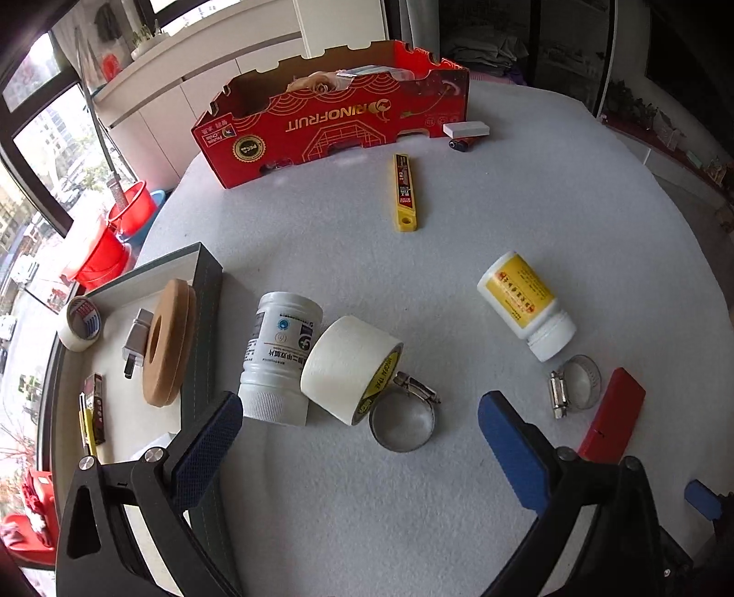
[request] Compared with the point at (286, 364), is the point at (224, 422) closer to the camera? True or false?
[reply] true
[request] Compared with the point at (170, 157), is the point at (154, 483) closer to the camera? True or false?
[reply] true
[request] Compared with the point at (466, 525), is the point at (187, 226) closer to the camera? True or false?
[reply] false
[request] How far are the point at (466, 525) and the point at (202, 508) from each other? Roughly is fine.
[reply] 0.15m
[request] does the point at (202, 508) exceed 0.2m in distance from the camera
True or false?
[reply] false
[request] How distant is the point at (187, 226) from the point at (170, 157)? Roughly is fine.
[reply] 1.30m
